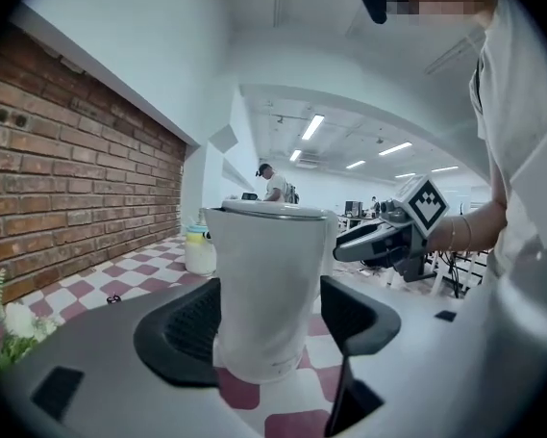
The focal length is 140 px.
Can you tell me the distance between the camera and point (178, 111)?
630 millimetres

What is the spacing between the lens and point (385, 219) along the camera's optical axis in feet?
0.72

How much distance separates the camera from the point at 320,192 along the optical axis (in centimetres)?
442.4

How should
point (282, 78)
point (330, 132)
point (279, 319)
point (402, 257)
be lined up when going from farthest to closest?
point (330, 132) > point (282, 78) > point (402, 257) > point (279, 319)

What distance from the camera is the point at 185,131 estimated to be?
75.3 cm

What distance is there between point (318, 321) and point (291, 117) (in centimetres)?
364.2

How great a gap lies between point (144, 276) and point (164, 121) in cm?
78.8

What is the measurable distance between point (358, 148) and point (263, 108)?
3199 millimetres

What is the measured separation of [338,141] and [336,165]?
3.481 feet

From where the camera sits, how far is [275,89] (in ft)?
3.62

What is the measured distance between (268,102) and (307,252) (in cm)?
327.6

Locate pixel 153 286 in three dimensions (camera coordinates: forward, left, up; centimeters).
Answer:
(31.8, 33.3, -19.3)

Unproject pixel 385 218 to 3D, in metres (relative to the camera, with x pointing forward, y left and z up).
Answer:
(0.224, -0.199, -0.001)

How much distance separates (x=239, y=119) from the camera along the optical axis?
129.3 centimetres

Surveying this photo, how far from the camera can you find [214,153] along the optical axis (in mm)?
1177

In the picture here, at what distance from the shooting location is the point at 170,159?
838 mm

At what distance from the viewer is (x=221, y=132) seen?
40.86 inches

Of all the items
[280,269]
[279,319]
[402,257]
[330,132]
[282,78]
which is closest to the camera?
[280,269]

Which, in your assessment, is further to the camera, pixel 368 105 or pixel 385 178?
pixel 385 178

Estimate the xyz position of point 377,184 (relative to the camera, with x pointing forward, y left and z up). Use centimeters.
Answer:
(443.6, -369.0, 118.7)

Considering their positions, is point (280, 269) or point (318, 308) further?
point (318, 308)

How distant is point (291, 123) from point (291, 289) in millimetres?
3884

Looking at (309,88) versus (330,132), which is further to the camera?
(330,132)
